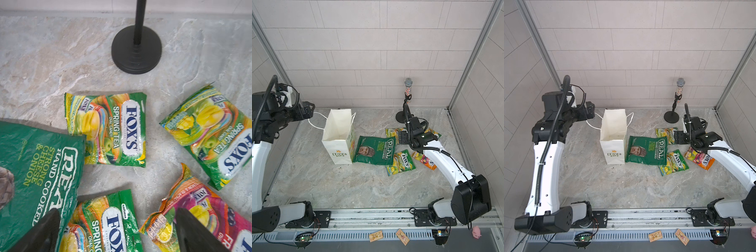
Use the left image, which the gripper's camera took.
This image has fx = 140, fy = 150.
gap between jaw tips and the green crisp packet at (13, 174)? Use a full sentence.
The distance separating the green crisp packet at (13, 174) from the fingertips is 24.9 centimeters.

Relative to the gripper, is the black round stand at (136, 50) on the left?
no

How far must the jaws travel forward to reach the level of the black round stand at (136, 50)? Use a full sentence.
The approach-axis offset between the TCP and the black round stand at (136, 50) is 29.1 centimeters.

